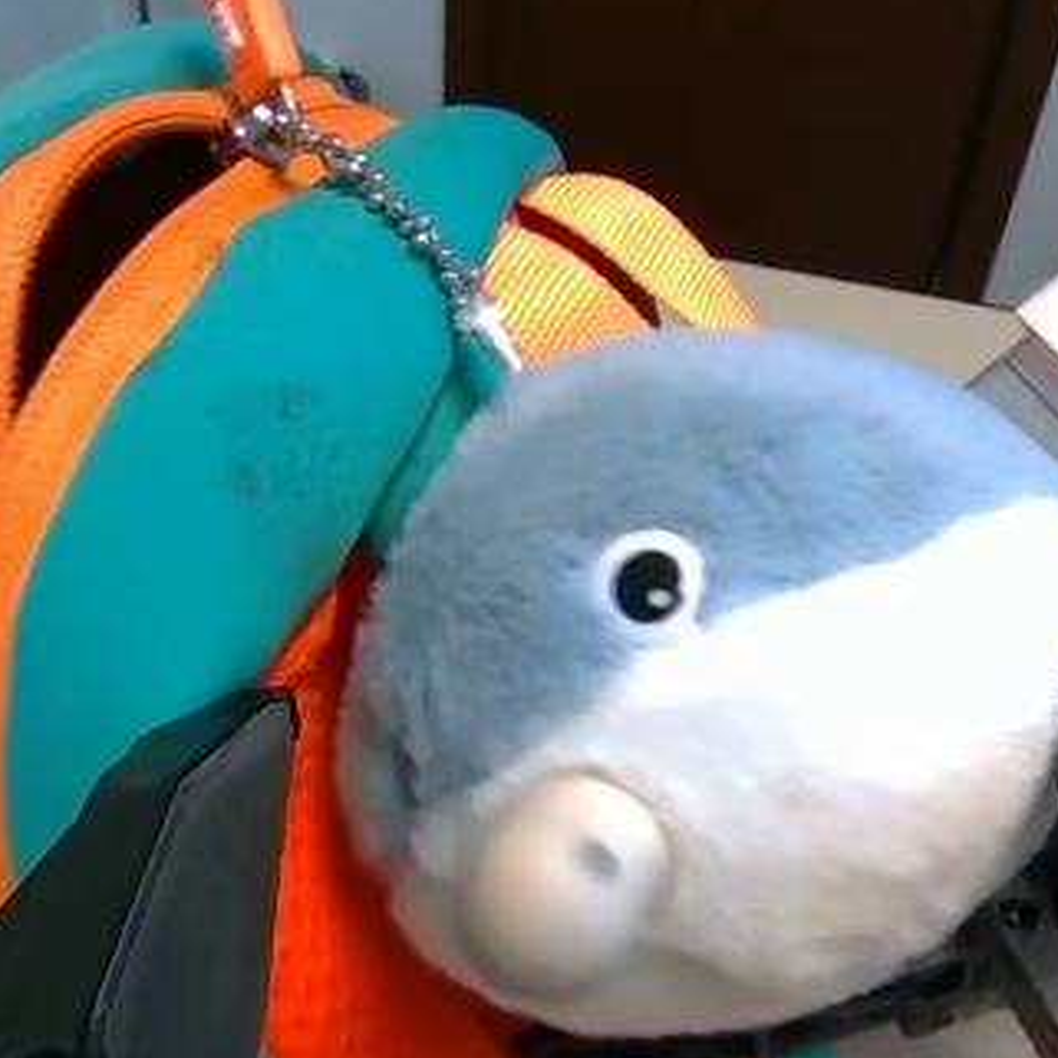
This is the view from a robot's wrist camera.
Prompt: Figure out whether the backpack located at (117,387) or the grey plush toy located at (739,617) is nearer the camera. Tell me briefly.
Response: It's the grey plush toy.

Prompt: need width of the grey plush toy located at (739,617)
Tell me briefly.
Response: About 6.6 cm.

